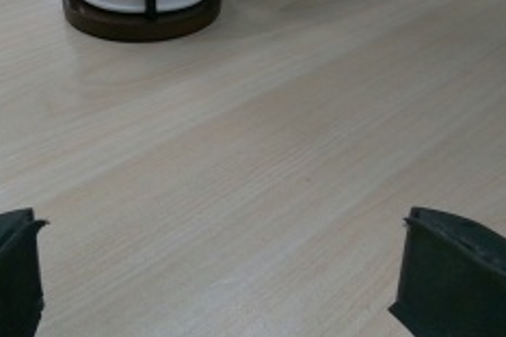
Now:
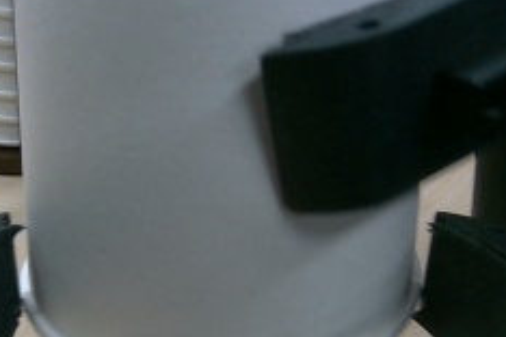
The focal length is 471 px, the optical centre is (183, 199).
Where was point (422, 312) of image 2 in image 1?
on the gripper
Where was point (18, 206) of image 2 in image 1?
[149, 69]
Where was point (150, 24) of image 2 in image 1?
out of view
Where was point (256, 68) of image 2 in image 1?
out of view
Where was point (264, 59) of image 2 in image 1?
out of view
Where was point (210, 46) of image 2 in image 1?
out of view
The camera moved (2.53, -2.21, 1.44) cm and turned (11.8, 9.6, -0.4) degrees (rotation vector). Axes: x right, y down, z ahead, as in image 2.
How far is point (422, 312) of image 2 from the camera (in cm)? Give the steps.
Same point in image 1: it moves with the camera, so can't triangulate
Depth by eye ≈ 9.2 cm
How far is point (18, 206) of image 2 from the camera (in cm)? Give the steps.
Same point in image 1: (149, 69)
Lens distortion: small
With the camera's turn undone = (149, 69) rotated by (-11.8, -9.6, 0.4) degrees = (71, 167)
Parallax in x = 71 - 18 = 53 px
Pixels from centre = 71 - 183 = -112 px
Depth = (focal length * move right - pixels from centre * move ahead) / parallax = (471 * 2.53 - (-112) * 1.44) / 53 = (1191.63 - (-161.28)) / 53 = 1352.91 / 53 = 25.5 cm
